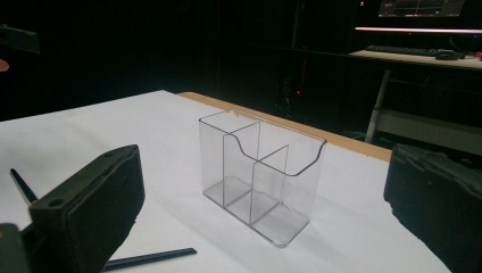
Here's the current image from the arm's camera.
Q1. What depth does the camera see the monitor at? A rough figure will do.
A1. Approximately 1.2 metres

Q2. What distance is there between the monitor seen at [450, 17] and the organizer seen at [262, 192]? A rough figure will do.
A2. Approximately 1.6 metres

